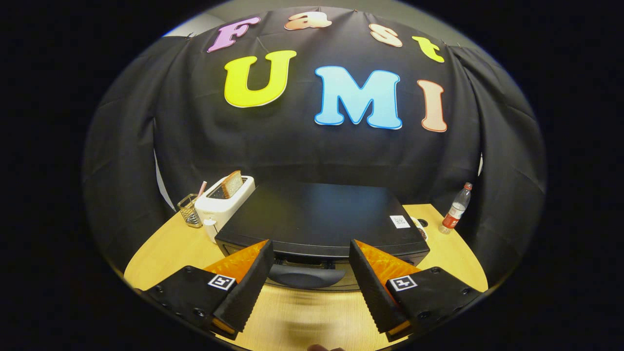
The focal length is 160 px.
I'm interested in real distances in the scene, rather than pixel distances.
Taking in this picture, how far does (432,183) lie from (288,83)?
85.1cm

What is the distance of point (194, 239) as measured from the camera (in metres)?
0.329

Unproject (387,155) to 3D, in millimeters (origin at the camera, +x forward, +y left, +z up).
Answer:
(599, -293, 106)

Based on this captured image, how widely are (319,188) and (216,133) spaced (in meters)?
0.512

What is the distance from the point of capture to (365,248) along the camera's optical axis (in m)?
0.117

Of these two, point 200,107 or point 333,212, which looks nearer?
point 333,212

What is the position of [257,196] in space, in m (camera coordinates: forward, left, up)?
(0.307, 0.122, -0.044)

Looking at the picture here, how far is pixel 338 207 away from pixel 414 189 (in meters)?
0.580

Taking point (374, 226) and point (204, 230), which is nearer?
point (374, 226)

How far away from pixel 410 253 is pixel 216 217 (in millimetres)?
374

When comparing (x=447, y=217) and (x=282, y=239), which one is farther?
(x=447, y=217)

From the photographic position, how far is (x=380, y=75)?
0.467 metres

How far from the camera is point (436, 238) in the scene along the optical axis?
1.280ft

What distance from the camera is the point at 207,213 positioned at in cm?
28.4

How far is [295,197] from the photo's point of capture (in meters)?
0.314

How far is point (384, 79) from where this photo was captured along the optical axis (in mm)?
474

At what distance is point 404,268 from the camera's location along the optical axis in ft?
0.250
